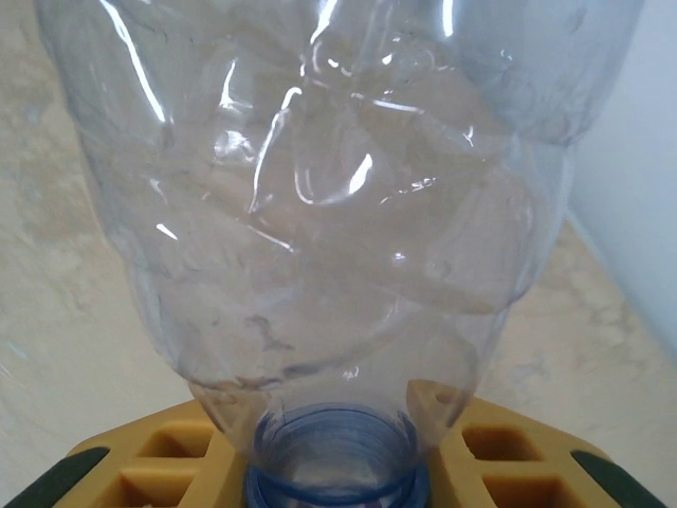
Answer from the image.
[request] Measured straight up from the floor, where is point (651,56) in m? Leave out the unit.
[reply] 0.145
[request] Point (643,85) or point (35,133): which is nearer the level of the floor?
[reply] point (35,133)
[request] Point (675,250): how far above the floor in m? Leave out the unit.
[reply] 0.044
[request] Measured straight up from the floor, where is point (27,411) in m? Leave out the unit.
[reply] 0.000
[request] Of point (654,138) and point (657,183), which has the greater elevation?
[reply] point (654,138)
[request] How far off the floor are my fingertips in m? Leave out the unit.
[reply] 0.216
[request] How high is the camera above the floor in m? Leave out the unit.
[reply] 0.306
